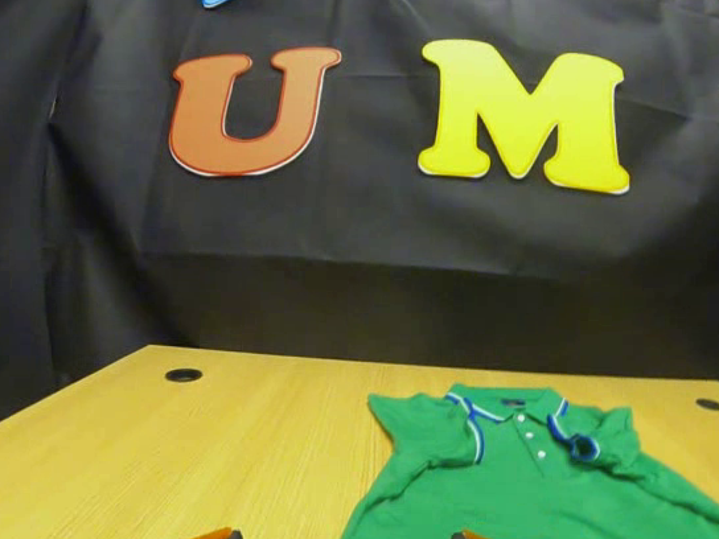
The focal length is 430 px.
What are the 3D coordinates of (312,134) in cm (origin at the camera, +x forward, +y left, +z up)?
(64.4, 7.6, 24.8)

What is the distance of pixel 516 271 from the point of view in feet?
1.993

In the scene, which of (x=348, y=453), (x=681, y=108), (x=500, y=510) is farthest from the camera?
(x=681, y=108)

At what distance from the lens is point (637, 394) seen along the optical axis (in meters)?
0.504

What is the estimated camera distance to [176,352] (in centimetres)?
67.5

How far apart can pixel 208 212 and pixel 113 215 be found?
0.194 m

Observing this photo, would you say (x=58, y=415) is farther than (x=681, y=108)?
No

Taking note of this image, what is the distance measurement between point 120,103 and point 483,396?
831 mm

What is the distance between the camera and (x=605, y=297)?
59.7 centimetres

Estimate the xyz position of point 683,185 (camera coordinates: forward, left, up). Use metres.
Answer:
(0.566, -0.546, 0.201)

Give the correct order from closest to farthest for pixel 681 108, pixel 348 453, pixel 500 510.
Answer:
pixel 500 510 < pixel 348 453 < pixel 681 108

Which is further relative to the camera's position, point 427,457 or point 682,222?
point 682,222

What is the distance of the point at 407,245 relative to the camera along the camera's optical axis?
2.058ft

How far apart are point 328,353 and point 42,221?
1.989 feet

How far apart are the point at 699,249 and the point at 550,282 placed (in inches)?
12.23

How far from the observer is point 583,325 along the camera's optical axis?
60.2 centimetres

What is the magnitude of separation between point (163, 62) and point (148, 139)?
18.7 cm

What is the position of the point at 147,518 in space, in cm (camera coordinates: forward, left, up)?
(23.9, 16.8, -20.2)

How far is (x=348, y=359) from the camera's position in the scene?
65.5 centimetres

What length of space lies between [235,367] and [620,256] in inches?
25.08

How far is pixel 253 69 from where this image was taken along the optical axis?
2.162 feet

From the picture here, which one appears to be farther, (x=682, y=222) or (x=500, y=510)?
(x=682, y=222)

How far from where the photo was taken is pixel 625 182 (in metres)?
0.587
